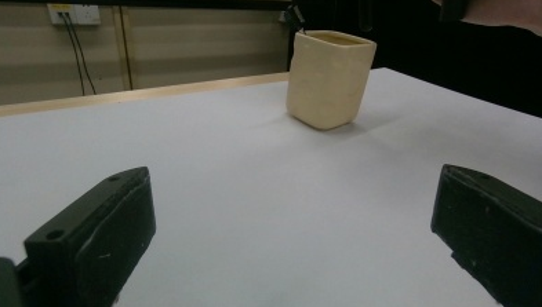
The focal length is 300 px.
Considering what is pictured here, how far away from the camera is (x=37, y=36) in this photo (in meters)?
1.127

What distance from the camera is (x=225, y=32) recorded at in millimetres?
1615

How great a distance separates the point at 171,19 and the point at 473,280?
1.544 metres

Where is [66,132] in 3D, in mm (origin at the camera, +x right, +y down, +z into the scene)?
(-224, -23, 321)

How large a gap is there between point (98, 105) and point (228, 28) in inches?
53.85

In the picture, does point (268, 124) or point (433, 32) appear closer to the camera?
point (268, 124)

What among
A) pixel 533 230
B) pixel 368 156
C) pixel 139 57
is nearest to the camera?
pixel 533 230

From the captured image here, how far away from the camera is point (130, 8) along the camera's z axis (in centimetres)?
129.9

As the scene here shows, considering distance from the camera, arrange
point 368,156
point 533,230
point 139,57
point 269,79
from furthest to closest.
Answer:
point 139,57, point 269,79, point 368,156, point 533,230

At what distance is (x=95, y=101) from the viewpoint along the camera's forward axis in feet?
1.443

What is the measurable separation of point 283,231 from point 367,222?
0.074 metres

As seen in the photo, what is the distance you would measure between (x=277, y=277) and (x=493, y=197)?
151 mm

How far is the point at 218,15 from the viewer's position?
154.8cm

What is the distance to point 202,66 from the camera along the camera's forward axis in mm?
1630

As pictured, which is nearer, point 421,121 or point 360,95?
point 360,95

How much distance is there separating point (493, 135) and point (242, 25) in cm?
147.4

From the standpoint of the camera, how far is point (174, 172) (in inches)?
11.07

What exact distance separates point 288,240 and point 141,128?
225mm

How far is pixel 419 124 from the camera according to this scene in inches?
17.68

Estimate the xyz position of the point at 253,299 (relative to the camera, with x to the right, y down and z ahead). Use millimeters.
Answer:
(-11, 90, 181)

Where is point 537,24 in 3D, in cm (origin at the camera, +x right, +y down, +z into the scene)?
(26.2, -12.8, 30.3)

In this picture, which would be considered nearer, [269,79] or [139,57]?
[269,79]

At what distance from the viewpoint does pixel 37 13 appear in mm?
1100
